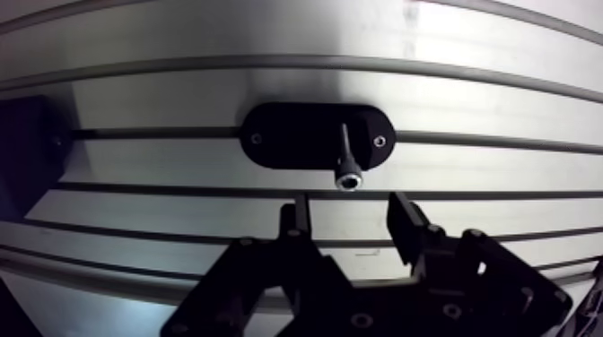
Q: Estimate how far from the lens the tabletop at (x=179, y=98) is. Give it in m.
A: 0.225m
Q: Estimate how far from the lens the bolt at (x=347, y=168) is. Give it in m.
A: 0.192m
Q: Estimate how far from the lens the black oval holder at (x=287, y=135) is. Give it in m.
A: 0.224m
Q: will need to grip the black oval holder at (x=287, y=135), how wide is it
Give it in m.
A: 0.044m
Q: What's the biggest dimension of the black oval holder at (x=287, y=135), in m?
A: 0.106m
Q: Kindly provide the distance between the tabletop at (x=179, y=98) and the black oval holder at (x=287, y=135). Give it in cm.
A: 7.9cm
